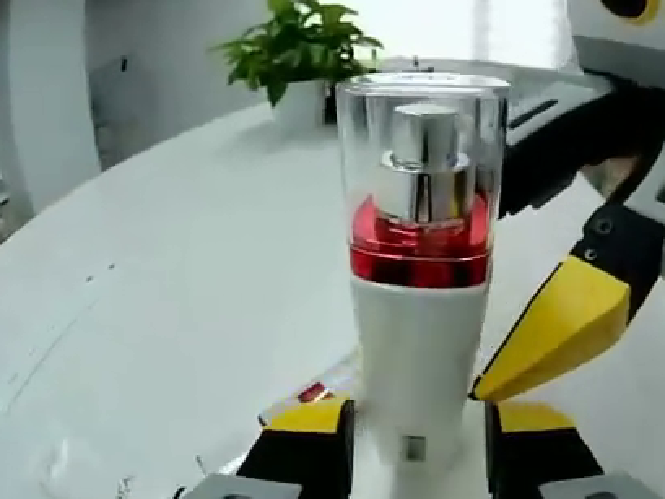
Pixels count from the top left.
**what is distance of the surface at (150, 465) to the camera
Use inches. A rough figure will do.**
6

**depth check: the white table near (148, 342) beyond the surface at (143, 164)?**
nope

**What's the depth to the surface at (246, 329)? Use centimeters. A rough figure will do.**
25

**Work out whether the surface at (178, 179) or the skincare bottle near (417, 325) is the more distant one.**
surface at (178, 179)

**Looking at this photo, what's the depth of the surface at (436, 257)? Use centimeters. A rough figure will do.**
8

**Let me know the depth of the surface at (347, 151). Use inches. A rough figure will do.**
3

